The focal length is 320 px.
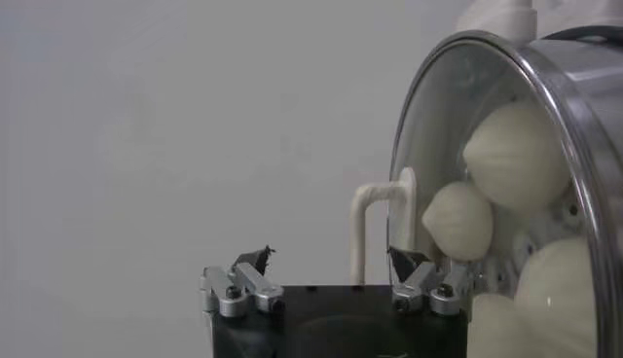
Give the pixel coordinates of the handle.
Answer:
(359,230)

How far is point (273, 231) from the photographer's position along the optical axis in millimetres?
534

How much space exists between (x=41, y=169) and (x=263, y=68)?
0.38 metres

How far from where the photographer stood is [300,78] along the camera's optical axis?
20.74 inches

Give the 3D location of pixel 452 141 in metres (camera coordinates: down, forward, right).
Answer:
(-0.038, 0.312, 0.136)

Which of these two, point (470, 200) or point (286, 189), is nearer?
point (470, 200)

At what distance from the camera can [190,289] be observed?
20.77 inches

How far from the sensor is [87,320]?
51.2 cm

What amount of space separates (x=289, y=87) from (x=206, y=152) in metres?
0.17

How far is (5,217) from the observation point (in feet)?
1.63

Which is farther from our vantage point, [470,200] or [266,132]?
[266,132]

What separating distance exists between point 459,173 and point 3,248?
66.5 cm

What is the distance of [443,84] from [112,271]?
1.788 ft

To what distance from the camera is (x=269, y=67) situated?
0.52 m

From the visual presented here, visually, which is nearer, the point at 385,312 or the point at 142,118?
the point at 385,312

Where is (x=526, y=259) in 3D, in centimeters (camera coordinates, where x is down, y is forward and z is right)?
(6.1, 24.4, 16.4)

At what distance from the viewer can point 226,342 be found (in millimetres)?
135

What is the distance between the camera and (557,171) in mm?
207
